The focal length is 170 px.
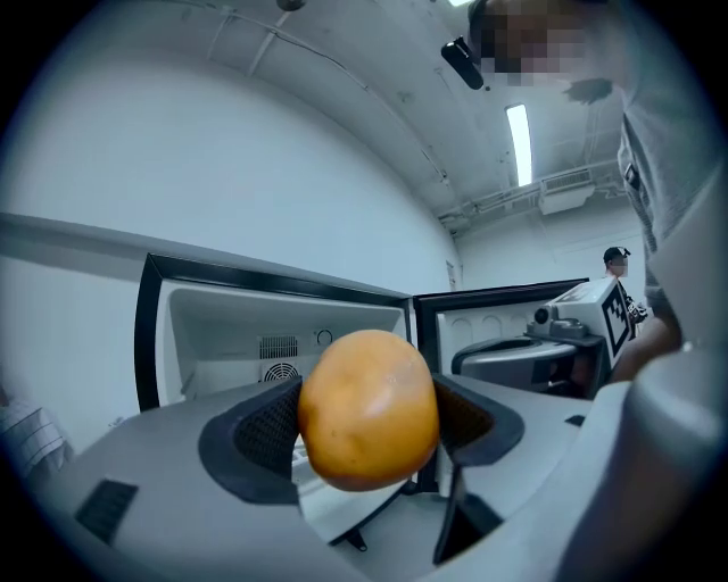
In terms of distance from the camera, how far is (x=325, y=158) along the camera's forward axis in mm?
1078

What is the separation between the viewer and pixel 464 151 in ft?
5.209

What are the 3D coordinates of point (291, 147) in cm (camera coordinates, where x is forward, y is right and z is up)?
(87.8, -48.4, 94.5)

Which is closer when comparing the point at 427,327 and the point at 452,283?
the point at 427,327

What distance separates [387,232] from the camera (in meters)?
1.449

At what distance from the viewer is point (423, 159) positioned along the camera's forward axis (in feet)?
5.399

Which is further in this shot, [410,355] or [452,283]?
[452,283]

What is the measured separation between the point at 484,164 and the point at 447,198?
707 mm

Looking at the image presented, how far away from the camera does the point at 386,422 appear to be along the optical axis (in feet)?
0.239

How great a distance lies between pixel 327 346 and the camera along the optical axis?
437mm

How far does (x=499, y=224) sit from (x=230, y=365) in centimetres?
380.1

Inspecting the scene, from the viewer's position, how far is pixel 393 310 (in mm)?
334

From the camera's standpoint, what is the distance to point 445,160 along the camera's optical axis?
1762 mm

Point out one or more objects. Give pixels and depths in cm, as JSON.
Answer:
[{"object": "fruit", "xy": [369, 408], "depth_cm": 7.5}]

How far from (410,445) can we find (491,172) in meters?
3.009

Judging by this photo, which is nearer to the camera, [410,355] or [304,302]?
[410,355]

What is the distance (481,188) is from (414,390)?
3136 millimetres

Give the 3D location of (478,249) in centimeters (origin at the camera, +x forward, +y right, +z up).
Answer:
(282.6, 210.1, 77.6)
